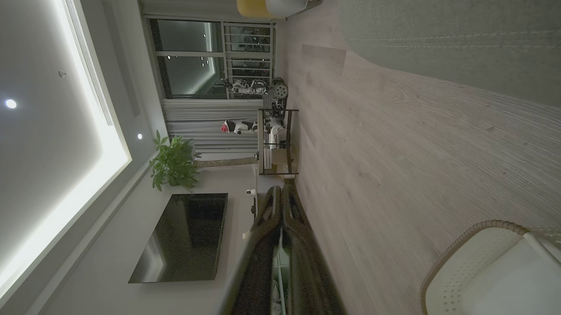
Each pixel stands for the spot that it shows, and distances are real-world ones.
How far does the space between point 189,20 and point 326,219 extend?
3.393 meters

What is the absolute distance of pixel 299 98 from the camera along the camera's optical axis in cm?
242.2

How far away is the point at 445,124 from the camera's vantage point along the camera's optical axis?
0.567 meters

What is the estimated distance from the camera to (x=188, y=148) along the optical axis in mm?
3154

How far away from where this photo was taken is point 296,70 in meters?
2.528

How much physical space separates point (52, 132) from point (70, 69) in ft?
2.680

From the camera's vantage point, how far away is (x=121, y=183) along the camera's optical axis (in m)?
3.095

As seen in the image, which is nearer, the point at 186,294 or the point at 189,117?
the point at 186,294

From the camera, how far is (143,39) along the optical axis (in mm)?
3215

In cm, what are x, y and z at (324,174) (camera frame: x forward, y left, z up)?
(161.9, -32.5, -12.8)

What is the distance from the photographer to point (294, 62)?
2620mm

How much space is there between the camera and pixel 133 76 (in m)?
3.479

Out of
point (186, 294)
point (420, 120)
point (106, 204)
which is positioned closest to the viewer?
point (420, 120)

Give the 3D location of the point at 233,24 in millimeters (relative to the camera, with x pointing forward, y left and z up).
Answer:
(3344, 712, 2056)

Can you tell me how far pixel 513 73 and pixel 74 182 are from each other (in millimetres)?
3675

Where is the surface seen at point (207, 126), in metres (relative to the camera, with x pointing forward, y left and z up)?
(3.839, 1.271, 0.549)

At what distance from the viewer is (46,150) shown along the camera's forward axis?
2.291 meters

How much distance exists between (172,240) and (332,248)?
165.5 cm

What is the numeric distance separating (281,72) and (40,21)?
293.3cm

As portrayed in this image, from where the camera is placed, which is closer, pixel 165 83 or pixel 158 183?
pixel 158 183

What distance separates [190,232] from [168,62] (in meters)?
2.915

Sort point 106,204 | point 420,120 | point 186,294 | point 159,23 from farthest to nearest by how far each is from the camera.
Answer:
point 159,23 > point 106,204 > point 186,294 > point 420,120

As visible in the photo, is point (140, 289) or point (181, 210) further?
point (181, 210)
